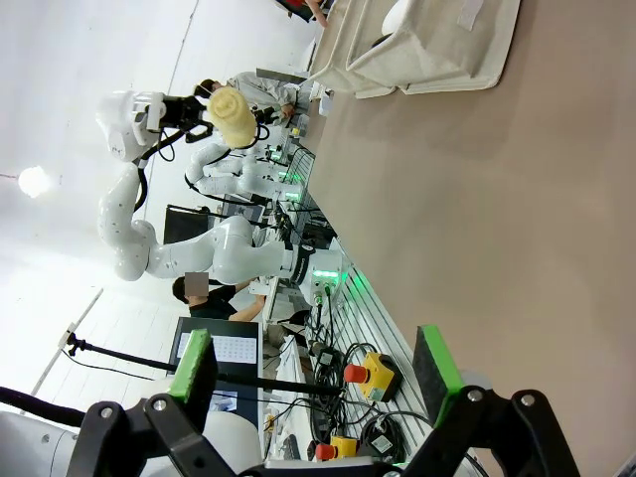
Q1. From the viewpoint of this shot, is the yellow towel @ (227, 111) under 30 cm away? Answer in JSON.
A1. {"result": false}

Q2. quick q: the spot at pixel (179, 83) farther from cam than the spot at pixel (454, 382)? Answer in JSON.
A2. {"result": true}

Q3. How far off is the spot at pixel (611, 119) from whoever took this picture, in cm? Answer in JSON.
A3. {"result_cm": 20.0}

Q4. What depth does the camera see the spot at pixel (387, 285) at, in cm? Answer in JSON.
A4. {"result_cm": 51.7}

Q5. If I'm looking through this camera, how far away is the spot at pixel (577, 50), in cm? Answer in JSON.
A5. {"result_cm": 23.1}

